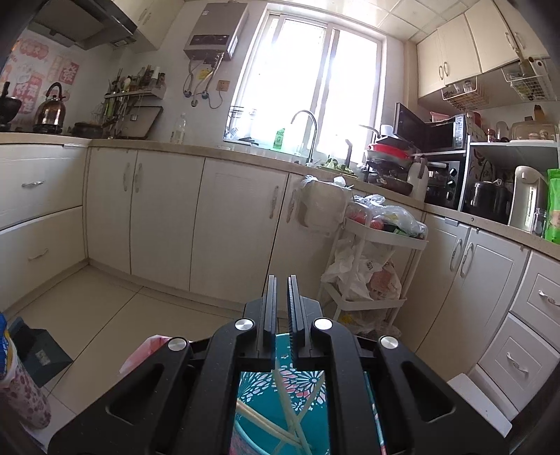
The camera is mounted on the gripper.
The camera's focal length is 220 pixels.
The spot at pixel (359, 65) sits 1348 mm from the camera.
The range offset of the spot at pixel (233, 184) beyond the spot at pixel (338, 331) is 830 mm.
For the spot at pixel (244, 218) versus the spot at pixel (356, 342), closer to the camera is the spot at pixel (356, 342).
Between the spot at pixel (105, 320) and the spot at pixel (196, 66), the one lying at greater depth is the spot at pixel (196, 66).
